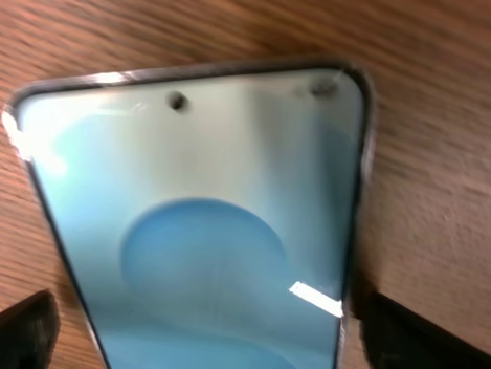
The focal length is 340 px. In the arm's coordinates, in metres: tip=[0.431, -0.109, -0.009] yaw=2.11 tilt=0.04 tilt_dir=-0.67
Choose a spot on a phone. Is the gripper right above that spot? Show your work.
Phone: pixel (197, 161)
Spot straight below the gripper: (211, 308)
Gap right in the image ≈ -0.004 m
Gap up in the image ≈ 0.044 m
Image right, in the arm's axes = (cos(yaw), sin(yaw)) = (cos(2.11), sin(2.11)) = (-0.513, 0.858)
Image up, in the arm's axes = (-sin(yaw), cos(yaw)) = (-0.858, -0.513)
Move = gap right × image right + gap up × image up = -0.004 × (-0.513, 0.858) + 0.044 × (-0.858, -0.513) = (-0.036, -0.026) m
Goal = tip + move = (0.431, -0.109) + (-0.036, -0.026) = (0.395, -0.135) m
Length of the move = √((-0.036)² + (-0.026)²) = 0.044 m
Lined up (within 0.02 m)? 0.044 ≥ 0.02, so no
